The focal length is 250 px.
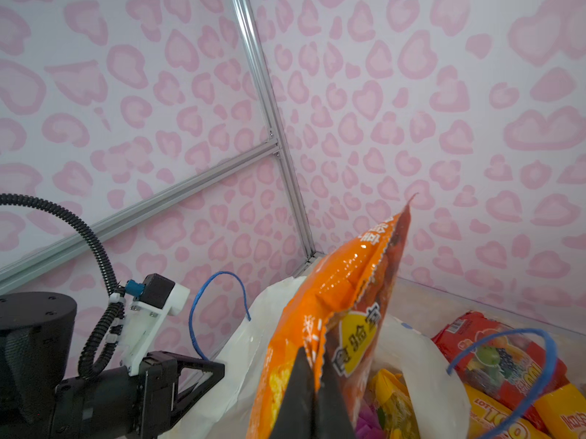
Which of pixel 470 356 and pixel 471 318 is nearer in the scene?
pixel 470 356

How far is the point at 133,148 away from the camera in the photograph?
1.753ft

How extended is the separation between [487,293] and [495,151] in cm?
32.0

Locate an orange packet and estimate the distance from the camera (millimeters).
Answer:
(341,289), 94 millimeters

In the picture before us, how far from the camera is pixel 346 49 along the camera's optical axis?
1.710 feet

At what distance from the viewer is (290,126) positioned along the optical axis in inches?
28.65

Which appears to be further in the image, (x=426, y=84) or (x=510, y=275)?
(x=510, y=275)

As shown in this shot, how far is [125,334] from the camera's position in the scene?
26.8cm

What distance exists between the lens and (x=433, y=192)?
1.734ft

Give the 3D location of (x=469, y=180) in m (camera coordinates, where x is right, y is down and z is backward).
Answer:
(0.356, -0.073, -0.469)

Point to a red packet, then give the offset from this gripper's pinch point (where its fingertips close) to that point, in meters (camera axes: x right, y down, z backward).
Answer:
(494, 349), offset (0.354, 0.167, -0.316)

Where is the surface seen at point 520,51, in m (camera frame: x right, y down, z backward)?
(0.345, -0.239, -0.348)

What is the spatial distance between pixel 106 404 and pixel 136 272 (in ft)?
1.278

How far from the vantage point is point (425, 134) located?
0.489m

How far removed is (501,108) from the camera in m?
0.389

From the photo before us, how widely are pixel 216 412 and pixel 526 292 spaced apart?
62.1 centimetres

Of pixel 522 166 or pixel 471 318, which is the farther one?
pixel 471 318

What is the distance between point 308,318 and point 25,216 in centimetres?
57.3

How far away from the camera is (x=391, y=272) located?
10.4 centimetres
